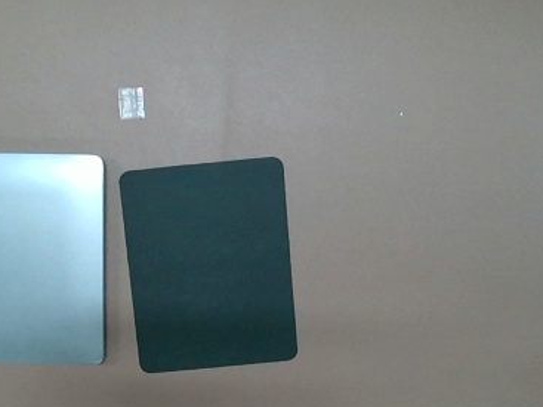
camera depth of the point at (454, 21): 0.599 metres
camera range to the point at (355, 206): 0.592 metres
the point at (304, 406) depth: 0.591 metres
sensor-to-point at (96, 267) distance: 0.550 metres
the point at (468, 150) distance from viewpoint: 0.605 metres
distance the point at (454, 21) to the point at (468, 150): 0.124 metres
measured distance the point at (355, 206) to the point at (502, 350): 0.218 metres
